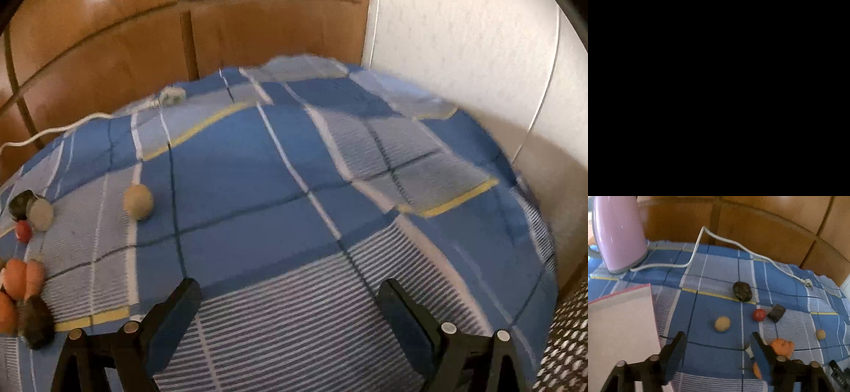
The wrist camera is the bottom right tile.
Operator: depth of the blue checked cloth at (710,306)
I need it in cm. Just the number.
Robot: 24.1
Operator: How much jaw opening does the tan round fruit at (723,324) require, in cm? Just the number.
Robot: 2.7
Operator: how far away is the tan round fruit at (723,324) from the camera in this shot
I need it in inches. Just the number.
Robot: 7.9
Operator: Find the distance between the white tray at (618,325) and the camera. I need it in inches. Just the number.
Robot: 6.8
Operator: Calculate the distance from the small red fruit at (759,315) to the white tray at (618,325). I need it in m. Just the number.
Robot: 0.274
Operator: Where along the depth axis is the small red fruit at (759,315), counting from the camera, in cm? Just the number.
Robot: 22.8
